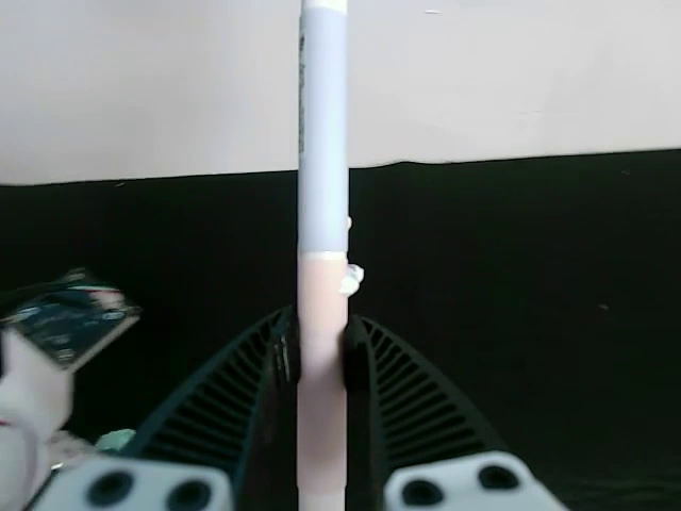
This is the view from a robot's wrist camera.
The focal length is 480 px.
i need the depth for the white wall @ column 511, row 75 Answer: ~423 mm
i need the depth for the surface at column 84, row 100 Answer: ~426 mm
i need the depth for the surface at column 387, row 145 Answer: ~482 mm
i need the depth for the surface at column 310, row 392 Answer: ~138 mm
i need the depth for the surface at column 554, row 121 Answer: ~468 mm
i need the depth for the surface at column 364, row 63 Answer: ~405 mm
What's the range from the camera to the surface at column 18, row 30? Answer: ~368 mm
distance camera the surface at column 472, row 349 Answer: ~393 mm
